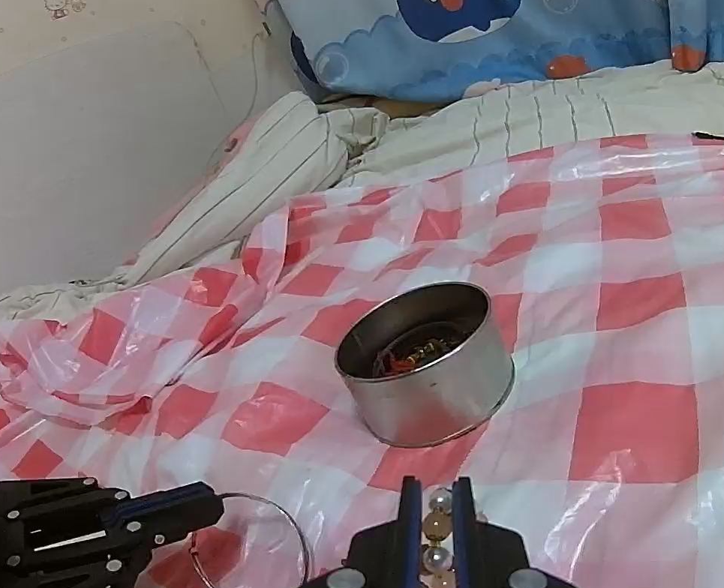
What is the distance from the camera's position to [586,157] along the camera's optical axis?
45.9 centimetres

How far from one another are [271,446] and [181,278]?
1.211 ft

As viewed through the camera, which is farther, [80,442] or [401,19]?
[401,19]

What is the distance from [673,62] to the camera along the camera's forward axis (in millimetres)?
627

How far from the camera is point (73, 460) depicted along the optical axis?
0.39 metres

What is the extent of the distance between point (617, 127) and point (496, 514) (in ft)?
1.88

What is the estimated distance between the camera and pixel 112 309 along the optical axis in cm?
51.7

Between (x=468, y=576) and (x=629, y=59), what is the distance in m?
1.06

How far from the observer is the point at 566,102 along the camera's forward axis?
680mm

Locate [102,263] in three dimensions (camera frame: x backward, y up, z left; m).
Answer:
(-0.862, 0.087, 0.547)

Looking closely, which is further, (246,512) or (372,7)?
(372,7)

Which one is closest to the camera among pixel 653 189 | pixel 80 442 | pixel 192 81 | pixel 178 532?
pixel 178 532

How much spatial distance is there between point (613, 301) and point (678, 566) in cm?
17.9

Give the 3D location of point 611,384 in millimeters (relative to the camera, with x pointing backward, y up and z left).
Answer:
(-192, -40, -117)

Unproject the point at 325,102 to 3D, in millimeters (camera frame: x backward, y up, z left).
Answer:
(-1064, 471, 102)

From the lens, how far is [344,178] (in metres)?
0.85

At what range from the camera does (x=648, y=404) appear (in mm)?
170

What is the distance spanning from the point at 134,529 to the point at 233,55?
1.26 meters

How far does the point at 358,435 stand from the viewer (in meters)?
0.27

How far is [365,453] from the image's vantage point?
0.25m

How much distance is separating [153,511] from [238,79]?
1.23 meters

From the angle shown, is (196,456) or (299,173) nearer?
(196,456)

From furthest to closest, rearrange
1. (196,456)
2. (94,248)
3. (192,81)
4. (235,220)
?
(192,81) → (94,248) → (235,220) → (196,456)
